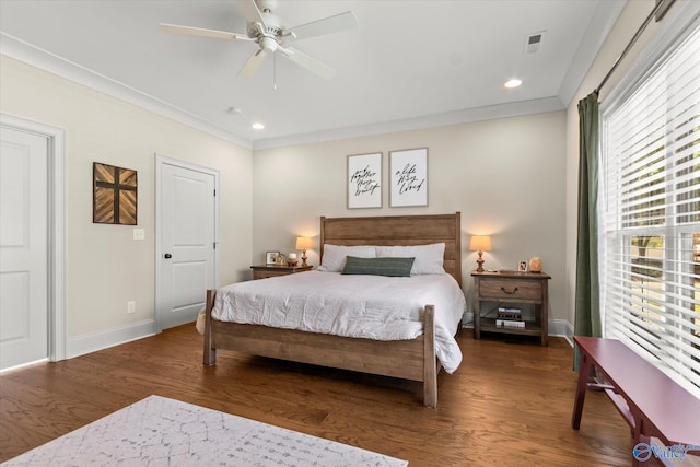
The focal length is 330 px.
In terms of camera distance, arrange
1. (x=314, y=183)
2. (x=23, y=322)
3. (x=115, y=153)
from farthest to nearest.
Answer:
(x=314, y=183)
(x=115, y=153)
(x=23, y=322)

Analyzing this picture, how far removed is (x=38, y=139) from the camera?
9.45ft

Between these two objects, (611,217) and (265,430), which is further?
(611,217)

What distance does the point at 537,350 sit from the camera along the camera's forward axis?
321cm

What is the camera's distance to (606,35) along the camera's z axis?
239 cm

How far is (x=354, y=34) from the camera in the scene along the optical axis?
2525mm

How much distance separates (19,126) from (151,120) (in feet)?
4.04

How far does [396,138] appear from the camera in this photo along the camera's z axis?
14.7ft

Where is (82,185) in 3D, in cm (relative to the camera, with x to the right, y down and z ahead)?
(-252, -45, 314)

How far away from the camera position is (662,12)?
1.60 m

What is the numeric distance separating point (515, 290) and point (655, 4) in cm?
253

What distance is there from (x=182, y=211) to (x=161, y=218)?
0.32 metres

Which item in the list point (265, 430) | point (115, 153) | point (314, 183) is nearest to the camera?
point (265, 430)

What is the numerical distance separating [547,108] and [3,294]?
17.9 ft

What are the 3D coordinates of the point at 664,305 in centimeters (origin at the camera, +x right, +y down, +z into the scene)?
(157, 36, 167)

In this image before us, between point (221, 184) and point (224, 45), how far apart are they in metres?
2.42

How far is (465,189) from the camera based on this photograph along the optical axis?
13.5 feet

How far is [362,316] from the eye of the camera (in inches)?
89.8

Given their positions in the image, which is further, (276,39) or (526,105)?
(526,105)

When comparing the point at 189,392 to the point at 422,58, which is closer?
the point at 189,392

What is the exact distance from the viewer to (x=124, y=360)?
9.67 feet

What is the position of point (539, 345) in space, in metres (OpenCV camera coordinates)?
(1.92, 1.13, 3.38)

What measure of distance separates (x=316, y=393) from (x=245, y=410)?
480 mm
